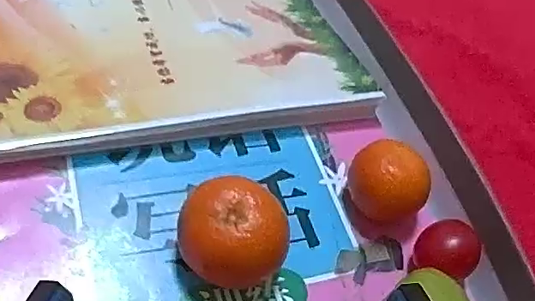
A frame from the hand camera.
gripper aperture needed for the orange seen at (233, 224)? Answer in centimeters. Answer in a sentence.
The width across the orange seen at (233, 224) works out to 4.0 centimetres.

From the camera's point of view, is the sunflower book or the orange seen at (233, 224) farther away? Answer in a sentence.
Between the orange seen at (233, 224) and the sunflower book, the greater distance from the camera belongs to the sunflower book.

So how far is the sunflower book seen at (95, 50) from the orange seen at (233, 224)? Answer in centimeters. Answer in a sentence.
The sunflower book seen at (95, 50) and the orange seen at (233, 224) sit about 12.1 centimetres from each other.

